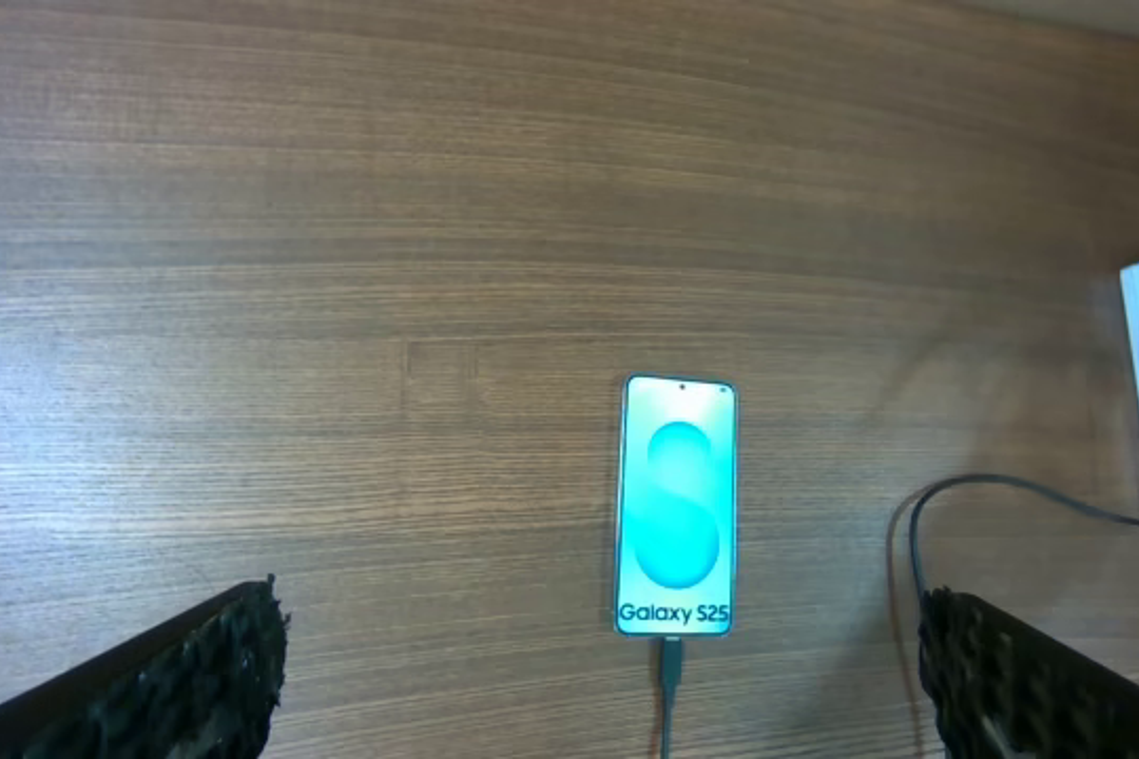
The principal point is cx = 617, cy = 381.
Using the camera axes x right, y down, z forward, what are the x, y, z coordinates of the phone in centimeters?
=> (3.7, 4.4, 39.9)
